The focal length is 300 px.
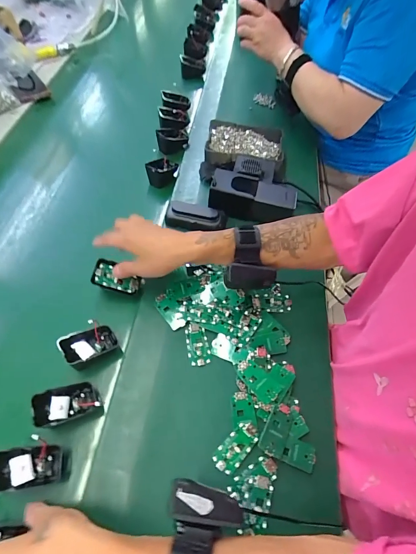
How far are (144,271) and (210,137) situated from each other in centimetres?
38.5

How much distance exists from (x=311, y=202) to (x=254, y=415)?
1.442ft

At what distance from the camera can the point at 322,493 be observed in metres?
0.329

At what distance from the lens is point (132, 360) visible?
0.414m

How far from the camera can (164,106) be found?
2.465 feet

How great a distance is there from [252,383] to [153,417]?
0.139 metres

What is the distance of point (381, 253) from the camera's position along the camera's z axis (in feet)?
1.102

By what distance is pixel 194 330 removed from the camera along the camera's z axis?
0.446 m

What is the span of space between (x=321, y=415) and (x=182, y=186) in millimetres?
492

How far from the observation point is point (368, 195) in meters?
0.363

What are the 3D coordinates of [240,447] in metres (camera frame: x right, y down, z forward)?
(0.041, 0.213, 0.352)

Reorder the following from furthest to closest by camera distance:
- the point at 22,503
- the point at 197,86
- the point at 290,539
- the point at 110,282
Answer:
the point at 197,86 > the point at 110,282 > the point at 22,503 > the point at 290,539

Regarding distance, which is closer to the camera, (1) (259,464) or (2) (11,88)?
(1) (259,464)

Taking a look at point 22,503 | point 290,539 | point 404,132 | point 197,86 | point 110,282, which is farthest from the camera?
point 197,86

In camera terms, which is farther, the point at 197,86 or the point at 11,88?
the point at 197,86

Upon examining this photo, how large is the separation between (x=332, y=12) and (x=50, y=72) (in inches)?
31.01

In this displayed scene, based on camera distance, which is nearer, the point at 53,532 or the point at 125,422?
the point at 53,532

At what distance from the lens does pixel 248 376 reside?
39.5 cm

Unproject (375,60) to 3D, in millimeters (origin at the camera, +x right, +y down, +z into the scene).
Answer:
(318, -403, 600)

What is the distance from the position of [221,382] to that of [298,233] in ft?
0.762

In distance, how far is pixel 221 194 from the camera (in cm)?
54.7

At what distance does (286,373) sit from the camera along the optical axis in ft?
1.305

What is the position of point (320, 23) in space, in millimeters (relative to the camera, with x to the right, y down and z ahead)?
(260, -571, 744)
